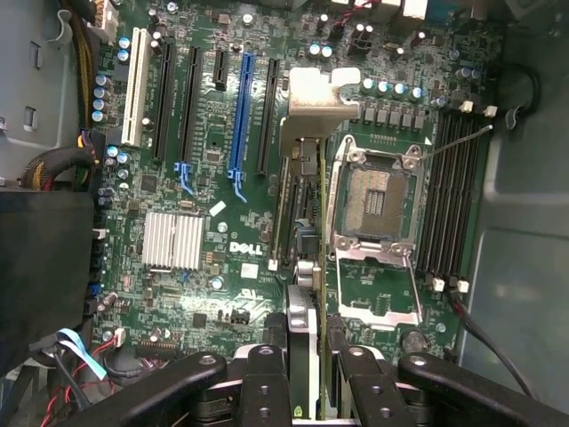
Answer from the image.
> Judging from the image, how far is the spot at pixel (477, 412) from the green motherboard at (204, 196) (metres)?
0.234 metres or so.
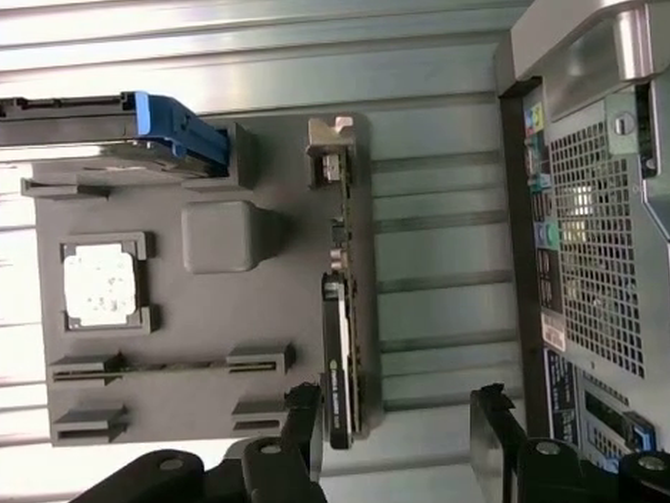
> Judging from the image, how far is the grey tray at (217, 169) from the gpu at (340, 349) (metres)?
0.123 metres or so.
